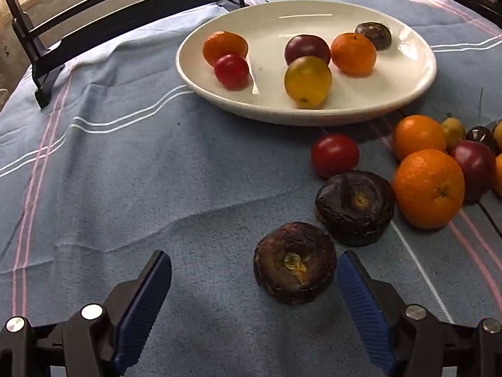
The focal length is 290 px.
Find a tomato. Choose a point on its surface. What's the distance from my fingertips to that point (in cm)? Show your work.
Where the fingertips would meet: pixel (252, 257), depth ≈ 13.1 cm
Tomato: pixel (335, 155), depth ≈ 16.8 cm
Ahead = object depth − fingertip depth = 16.8 − 13.1 = 3.7 cm
Right of the fingertips ≈ 5.0 cm
Down from the fingertips ≈ -5.2 cm
Distance = √(ahead² + right² + down²) = √(3.7² + 5.0² + (-5.2)²) = 8.1 cm
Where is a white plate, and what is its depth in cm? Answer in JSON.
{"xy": [410, 63], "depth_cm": 23.9}
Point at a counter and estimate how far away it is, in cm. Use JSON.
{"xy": [118, 180], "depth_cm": 20.3}
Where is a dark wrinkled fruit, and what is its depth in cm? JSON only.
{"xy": [295, 263], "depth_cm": 13.1}
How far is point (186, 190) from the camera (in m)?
0.19
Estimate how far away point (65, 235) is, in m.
0.17
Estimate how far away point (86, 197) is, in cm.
19.3
